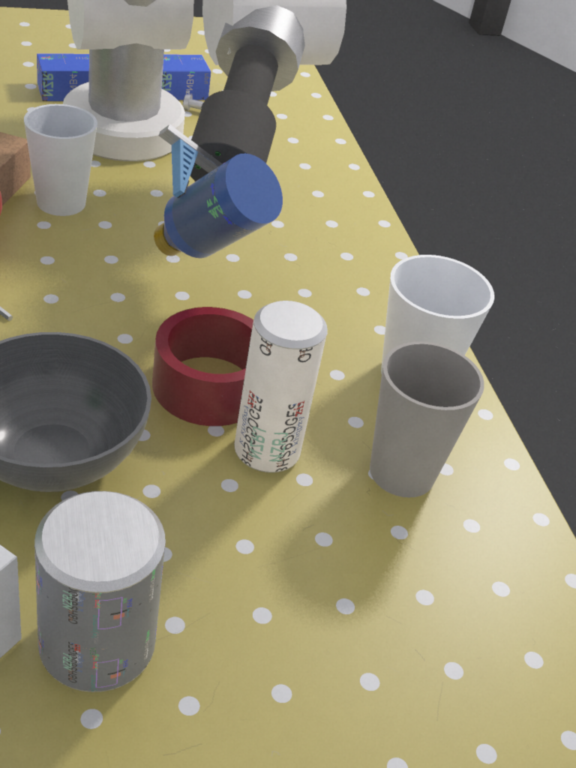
In this picture, how far from the camera is the can at (279, 385)?
a: 59.5 in
b: 125.7 in
c: 265.4 in
d: 28.2 in
d
The cup at (437, 295): less than 76 in from camera?
a: Yes
b: No
a
Which of the point at (421, 206) and the bowl at (67, 409) is at the front, depth-wise?
a: the bowl at (67, 409)
b: the point at (421, 206)
a
